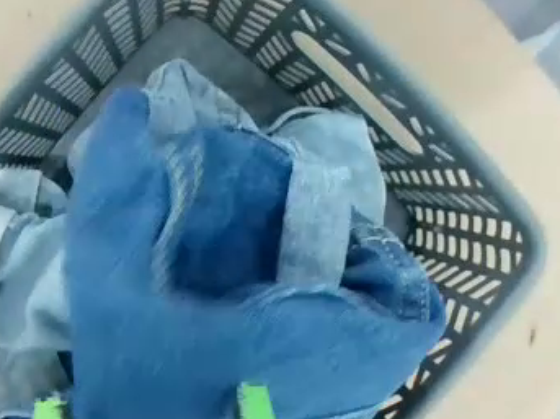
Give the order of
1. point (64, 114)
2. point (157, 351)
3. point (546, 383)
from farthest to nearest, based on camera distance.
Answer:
point (546, 383) > point (64, 114) > point (157, 351)

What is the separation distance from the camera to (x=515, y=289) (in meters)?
0.26

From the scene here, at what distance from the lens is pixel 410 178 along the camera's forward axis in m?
0.33

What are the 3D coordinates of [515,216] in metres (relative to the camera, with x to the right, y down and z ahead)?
(0.111, 0.001, 0.264)

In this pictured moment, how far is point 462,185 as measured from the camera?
0.28 metres

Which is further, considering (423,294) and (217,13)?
(217,13)

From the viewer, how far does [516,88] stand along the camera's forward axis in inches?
14.88

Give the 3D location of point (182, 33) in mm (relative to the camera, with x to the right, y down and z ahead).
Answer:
(-57, -105, 335)

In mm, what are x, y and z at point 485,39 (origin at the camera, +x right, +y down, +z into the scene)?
(138, -117, 371)

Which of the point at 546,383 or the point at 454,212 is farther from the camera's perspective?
the point at 546,383

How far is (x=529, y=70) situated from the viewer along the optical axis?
0.38 meters

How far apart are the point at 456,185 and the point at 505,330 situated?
169mm

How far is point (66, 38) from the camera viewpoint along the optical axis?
0.686ft

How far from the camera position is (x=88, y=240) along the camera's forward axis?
0.491 feet

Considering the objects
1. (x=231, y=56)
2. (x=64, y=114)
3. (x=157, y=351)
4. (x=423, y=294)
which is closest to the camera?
(x=157, y=351)

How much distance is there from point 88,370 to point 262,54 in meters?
0.23

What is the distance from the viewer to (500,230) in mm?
283

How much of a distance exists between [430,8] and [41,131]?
0.820 feet

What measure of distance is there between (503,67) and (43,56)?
0.968 ft

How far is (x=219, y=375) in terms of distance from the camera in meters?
0.15

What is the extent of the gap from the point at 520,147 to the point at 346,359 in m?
0.28

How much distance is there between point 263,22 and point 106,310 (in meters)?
0.18
